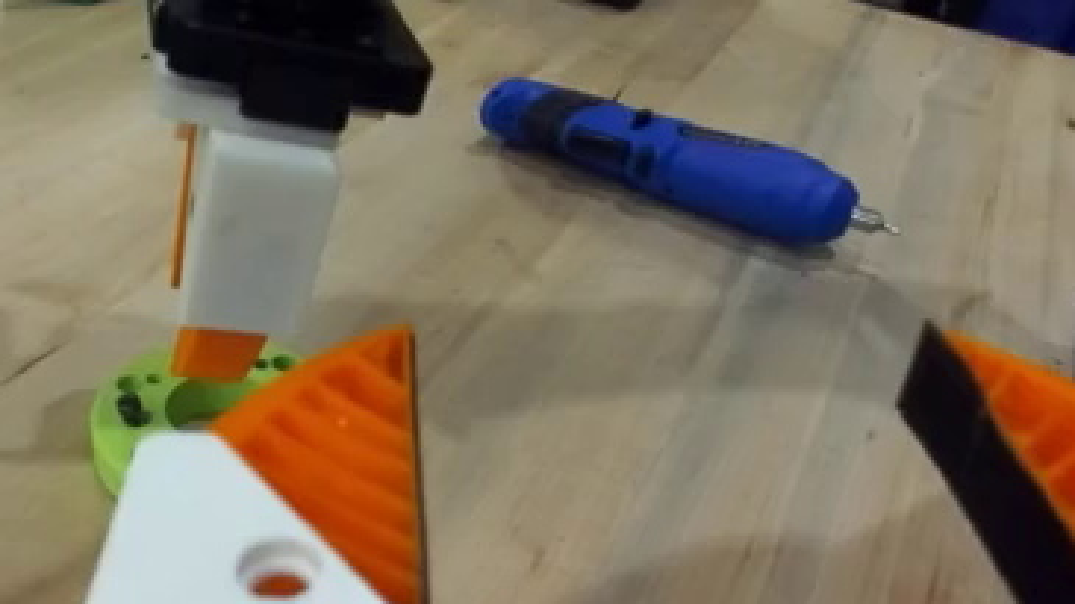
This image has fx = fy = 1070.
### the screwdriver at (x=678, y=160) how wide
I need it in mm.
I'd say 47 millimetres.

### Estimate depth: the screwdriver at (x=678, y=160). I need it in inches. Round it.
Depth: 23 inches.

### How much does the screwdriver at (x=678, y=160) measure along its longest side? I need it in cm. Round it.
It measures roughly 21 centimetres.

